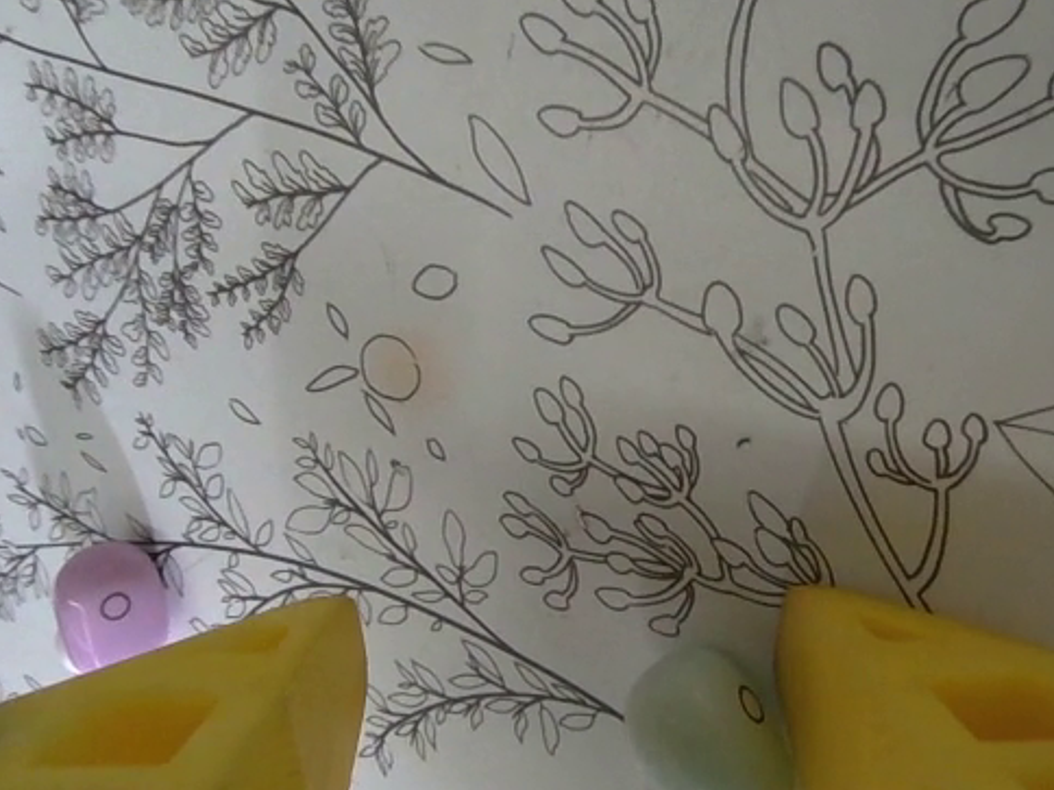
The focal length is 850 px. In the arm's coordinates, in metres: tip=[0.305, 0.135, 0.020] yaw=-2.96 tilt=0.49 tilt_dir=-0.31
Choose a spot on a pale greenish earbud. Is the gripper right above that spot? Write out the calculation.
Pale greenish earbud: pixel (711, 747)
Spot straight below the gripper: (608, 591)
Offset right in the picture ≈ 0.014 m
Offset up in the picture ≈ -0.013 m
Picture right, in the arm's axes = (cos(yaw), sin(yaw)) = (cos(-2.96), sin(-2.96)) = (-0.984, -0.181)
Picture up, in the arm's axes = (-sin(yaw), cos(yaw)) = (0.181, -0.984)
Move = offset right * picture right + offset up * picture up = 0.014 * (-0.984, -0.181) + (-0.013) * (0.181, -0.984) = (-0.016, 0.010) m
Goal = tip + move = (0.305, 0.135) + (-0.016, 0.010) = (0.289, 0.145) m
Length of the move = sqrt((-0.016)^2 + 0.010^2) = 0.019 m
Lined up (within 0.02 m)? 0.019 < 0.02, so yes
